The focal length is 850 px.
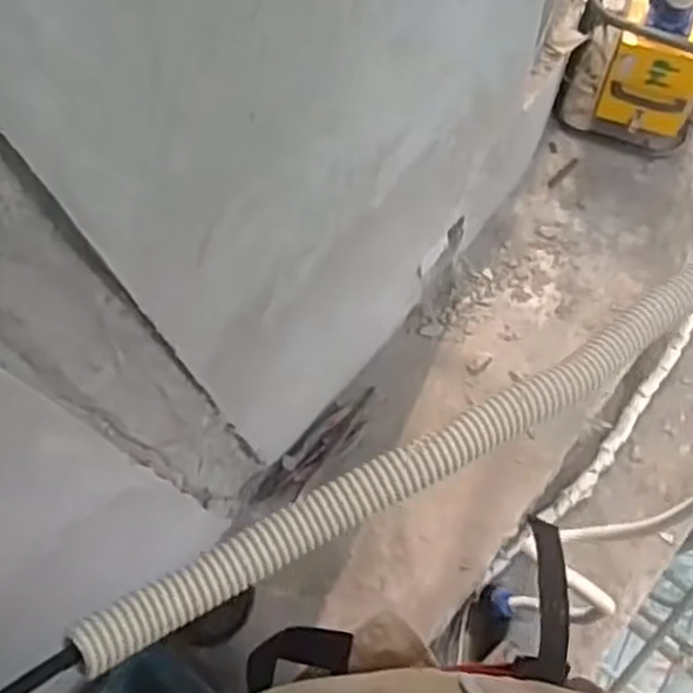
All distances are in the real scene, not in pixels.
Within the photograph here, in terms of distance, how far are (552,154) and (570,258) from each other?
0.659 ft

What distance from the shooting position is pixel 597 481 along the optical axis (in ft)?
4.88

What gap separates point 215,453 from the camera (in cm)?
107.8

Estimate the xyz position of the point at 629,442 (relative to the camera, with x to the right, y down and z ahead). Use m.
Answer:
(0.508, 0.171, 1.508)

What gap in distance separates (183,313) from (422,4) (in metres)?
0.36

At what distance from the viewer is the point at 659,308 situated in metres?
0.38

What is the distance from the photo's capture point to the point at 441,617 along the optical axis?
1260 mm

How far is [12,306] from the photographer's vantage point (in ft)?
1.96

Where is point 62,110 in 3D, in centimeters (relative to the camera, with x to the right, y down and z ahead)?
(-16.3, -13.6, 48.8)

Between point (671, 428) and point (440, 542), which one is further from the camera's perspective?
point (671, 428)

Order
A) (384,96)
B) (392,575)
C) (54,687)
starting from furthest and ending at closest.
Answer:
1. (392,575)
2. (54,687)
3. (384,96)

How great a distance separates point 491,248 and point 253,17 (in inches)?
36.04

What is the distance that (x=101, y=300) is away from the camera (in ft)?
2.27

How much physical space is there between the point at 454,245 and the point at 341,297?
1.224ft

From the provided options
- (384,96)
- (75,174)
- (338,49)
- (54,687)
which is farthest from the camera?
(54,687)

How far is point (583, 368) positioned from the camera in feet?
1.20

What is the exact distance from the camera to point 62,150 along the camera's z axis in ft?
1.67

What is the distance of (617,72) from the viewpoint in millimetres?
1328

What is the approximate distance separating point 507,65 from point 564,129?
49.6 cm

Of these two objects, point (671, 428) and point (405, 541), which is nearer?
point (405, 541)

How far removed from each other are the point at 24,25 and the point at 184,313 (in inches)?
14.80

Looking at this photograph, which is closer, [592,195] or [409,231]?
[409,231]

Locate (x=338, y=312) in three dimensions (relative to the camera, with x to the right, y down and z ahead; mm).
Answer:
(-10, -46, 1115)
